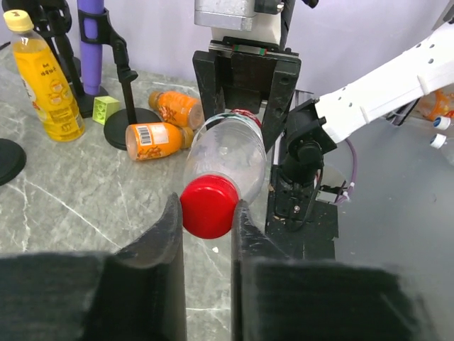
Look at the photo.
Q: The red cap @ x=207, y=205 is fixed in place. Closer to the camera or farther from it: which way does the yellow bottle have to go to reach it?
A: closer
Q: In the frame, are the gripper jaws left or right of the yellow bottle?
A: right
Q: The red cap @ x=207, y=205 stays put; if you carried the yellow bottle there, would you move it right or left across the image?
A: right
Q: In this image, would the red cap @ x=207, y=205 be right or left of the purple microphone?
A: right
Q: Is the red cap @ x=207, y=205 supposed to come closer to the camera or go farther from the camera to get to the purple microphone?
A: farther
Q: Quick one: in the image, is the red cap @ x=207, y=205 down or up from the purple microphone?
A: down
